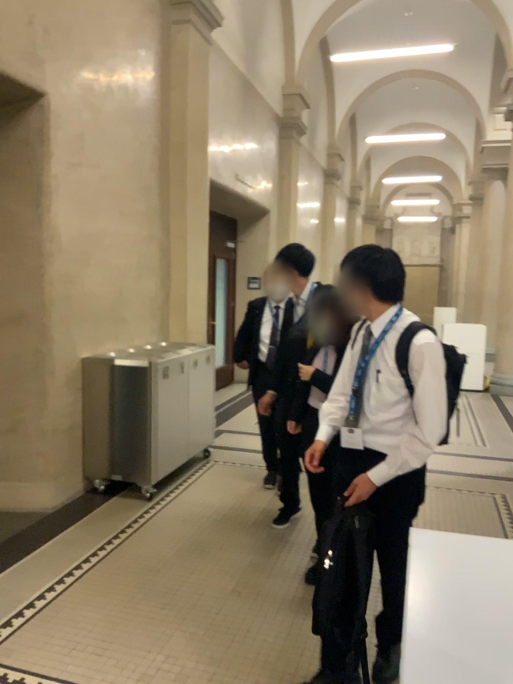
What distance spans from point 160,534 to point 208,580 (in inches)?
24.6

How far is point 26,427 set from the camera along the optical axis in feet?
12.7

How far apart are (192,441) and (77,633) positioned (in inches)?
95.9

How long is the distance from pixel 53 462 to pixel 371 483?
274cm

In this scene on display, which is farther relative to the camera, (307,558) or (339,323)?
(307,558)

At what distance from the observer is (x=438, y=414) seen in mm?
1985

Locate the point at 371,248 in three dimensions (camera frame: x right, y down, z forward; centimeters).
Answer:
(42, -31, 209)

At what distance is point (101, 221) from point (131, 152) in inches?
31.1

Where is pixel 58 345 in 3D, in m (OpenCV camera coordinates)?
(-1.36, 0.07, 3.97)

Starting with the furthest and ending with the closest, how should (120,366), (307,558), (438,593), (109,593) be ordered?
(120,366) → (307,558) → (109,593) → (438,593)

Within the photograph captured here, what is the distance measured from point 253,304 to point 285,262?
105cm

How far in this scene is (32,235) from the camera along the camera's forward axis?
373 centimetres

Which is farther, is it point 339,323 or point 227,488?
point 227,488

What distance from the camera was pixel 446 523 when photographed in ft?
12.5

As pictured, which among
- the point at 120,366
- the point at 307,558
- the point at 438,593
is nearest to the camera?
the point at 438,593

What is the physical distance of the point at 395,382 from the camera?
207 cm

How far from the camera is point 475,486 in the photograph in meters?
4.37

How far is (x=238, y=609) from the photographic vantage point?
2732 mm

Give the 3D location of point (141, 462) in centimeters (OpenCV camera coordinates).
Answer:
(-81, 90, 407)

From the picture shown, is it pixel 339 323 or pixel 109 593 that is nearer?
pixel 339 323

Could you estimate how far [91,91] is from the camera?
4.16 meters

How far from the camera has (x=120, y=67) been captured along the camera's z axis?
4.55m

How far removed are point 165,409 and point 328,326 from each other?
6.28 feet
